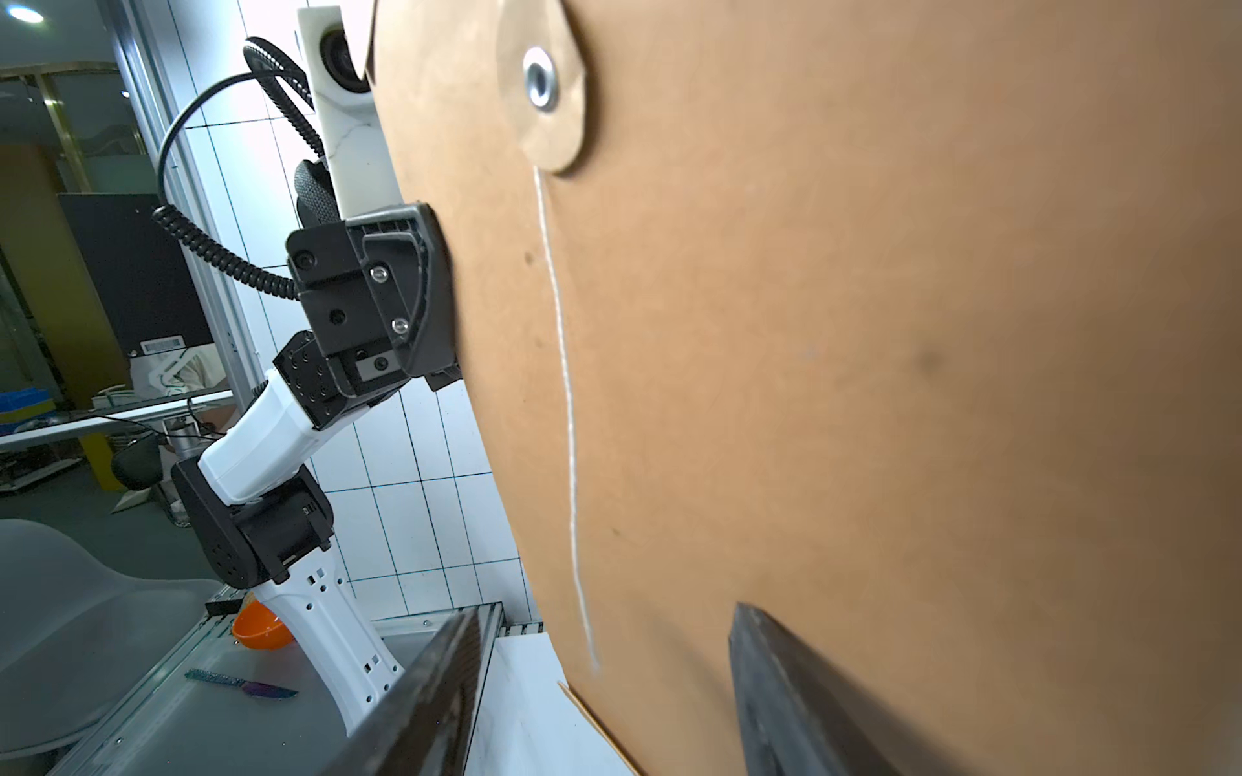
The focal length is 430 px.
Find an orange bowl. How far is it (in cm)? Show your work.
Position in the image: (261, 632)
Endpoints: (240, 612), (277, 648)
Size in pixels = √((277 - 240)² + (648 - 612)²) = 52 px
True size ≈ 9.0 cm
Distance = focal length · true size / size in pixels = 430 · 9.0 / 52 = 74.4 cm
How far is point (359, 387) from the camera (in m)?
0.202
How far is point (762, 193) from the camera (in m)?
0.053
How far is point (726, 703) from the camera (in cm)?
10.8
